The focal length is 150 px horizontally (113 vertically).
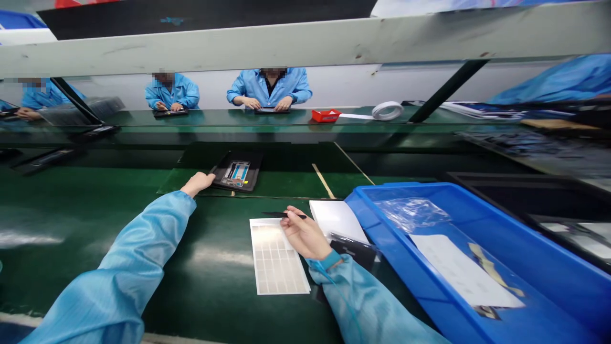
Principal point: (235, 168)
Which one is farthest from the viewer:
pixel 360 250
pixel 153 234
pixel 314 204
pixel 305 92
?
pixel 305 92

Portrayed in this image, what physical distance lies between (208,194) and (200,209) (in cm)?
6.1

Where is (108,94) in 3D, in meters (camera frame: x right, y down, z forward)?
(-1.413, -1.095, 1.689)

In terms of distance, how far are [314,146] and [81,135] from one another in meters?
1.27

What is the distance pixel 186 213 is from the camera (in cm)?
33.0

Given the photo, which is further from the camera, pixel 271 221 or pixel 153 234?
pixel 271 221

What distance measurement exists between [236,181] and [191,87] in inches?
47.60

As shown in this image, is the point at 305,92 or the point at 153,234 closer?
the point at 153,234

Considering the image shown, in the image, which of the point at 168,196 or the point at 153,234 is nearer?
the point at 153,234

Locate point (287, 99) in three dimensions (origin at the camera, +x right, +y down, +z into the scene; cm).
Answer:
(35.9, -61.4, 102.4)

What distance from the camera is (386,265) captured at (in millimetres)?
324

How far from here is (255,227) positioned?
387mm

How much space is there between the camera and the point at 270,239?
1.198 ft

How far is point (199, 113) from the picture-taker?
1.38 meters

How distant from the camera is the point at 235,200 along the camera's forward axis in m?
0.47

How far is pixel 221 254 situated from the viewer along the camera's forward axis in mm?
350

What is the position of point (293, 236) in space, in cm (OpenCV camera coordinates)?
(13.6, 20.8, 34.8)

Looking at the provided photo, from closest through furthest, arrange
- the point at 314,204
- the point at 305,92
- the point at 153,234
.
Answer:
1. the point at 153,234
2. the point at 314,204
3. the point at 305,92

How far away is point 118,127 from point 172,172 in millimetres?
814

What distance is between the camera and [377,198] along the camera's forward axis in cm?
42.6

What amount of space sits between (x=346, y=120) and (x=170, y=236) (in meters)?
1.21

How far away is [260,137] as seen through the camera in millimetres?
1508

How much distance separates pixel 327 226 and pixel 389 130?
1.04 metres
